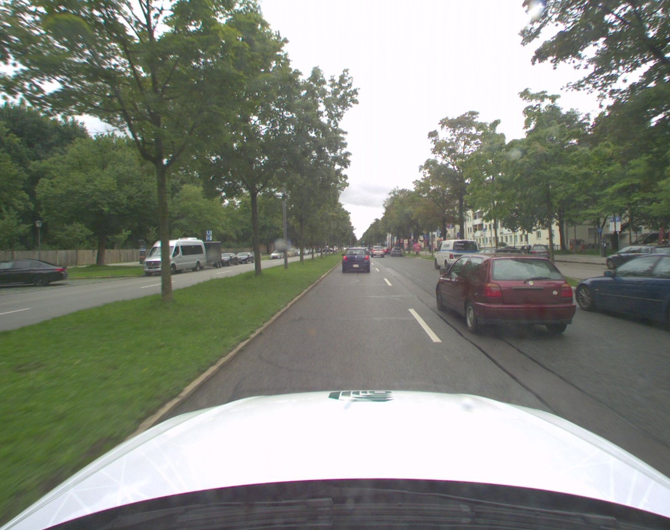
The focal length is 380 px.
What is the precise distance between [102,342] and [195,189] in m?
70.6

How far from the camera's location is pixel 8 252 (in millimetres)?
38459

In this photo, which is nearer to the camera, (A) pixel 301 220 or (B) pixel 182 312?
(B) pixel 182 312

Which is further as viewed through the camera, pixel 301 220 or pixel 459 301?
pixel 301 220

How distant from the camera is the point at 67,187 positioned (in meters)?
29.7

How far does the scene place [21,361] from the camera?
16.0ft

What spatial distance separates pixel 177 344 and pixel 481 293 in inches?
180

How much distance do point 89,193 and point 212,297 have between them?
25.1m

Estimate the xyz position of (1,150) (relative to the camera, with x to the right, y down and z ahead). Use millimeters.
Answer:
(-17506, -6012, 20909)

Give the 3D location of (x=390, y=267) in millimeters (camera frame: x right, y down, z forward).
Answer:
(4137, 151, 28163)

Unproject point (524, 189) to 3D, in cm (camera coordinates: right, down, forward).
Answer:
(783, -306, 1528)

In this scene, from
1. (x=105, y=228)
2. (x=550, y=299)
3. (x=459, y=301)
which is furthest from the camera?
(x=105, y=228)

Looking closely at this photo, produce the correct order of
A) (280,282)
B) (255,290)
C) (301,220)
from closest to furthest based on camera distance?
1. (255,290)
2. (280,282)
3. (301,220)

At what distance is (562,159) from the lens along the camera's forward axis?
1590 cm

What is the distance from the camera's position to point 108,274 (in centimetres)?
2822

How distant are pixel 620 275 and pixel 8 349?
10.5 metres

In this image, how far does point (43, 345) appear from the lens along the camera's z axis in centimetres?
559

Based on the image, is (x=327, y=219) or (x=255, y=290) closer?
(x=255, y=290)

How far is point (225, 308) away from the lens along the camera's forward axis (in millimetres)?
8608

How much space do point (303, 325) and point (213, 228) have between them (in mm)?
70037

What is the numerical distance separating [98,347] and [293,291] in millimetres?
6507

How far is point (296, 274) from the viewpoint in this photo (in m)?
18.9

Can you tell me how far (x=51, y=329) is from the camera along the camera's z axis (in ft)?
21.7
